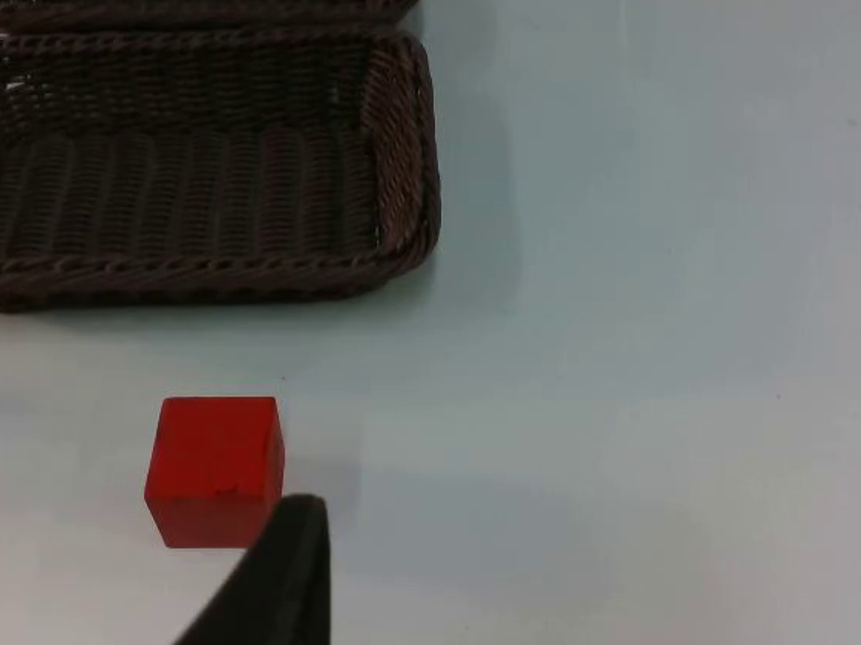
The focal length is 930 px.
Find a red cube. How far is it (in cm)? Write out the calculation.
Pixel: (213, 468)
Endpoints: (214, 397), (214, 547)
Size in pixels = 547 - 397 = 150 px
Real size: about 6.5 cm
Distance from the camera = focal length * real size / size in pixels = 930 * 6.5 / 150 = 40.3 cm
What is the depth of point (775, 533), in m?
0.40
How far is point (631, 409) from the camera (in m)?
0.45
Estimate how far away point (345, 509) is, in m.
0.42
